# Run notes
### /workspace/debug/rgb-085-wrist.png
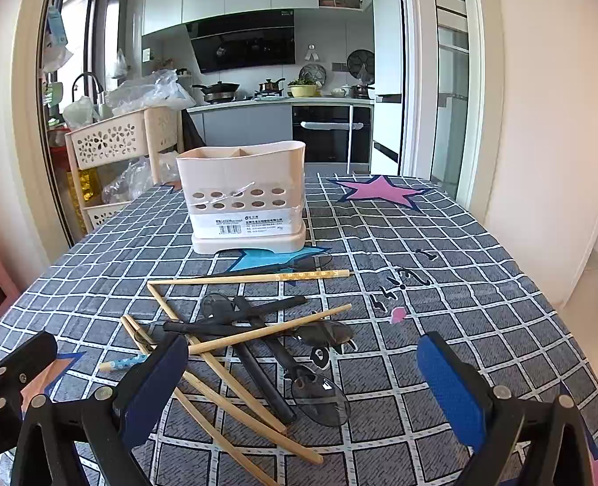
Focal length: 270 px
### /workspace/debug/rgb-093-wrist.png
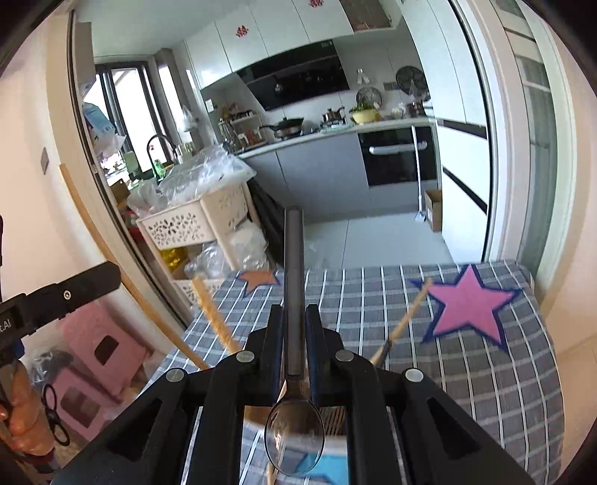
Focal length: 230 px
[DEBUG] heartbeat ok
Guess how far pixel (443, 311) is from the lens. 32.8 cm.
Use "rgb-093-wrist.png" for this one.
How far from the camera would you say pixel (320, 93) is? 173.2 cm.
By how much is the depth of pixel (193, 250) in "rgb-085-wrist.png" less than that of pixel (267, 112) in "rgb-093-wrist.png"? 161.8 cm.
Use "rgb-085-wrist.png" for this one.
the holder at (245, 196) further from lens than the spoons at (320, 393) Yes.
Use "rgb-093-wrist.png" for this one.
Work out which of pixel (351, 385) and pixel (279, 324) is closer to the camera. Pixel (351, 385).
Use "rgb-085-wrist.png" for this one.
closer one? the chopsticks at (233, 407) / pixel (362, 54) The chopsticks at (233, 407).
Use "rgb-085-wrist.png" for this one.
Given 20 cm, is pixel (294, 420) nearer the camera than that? Yes.
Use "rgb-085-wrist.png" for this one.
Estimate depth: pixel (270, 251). 34.9 cm.
